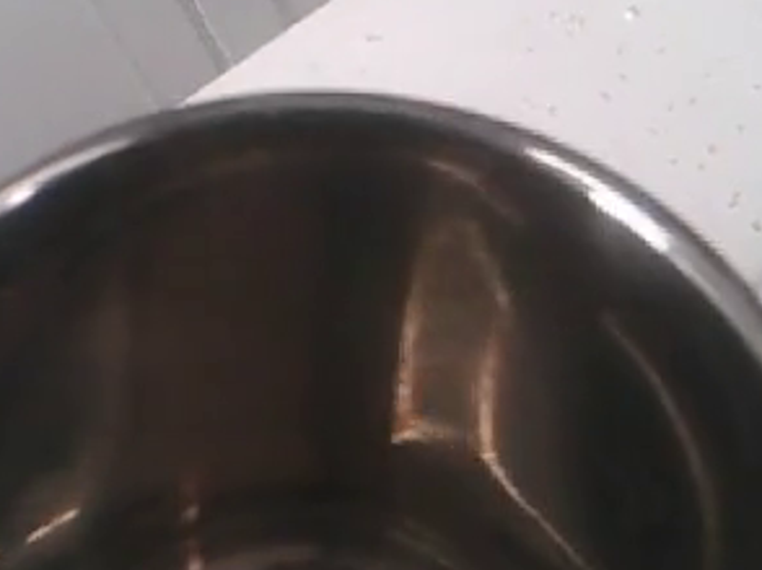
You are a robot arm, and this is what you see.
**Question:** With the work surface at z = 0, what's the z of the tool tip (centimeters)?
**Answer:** 20.6 cm.

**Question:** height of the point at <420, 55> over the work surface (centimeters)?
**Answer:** 0.0 cm.

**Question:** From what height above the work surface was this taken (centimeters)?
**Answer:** 31.3 cm.

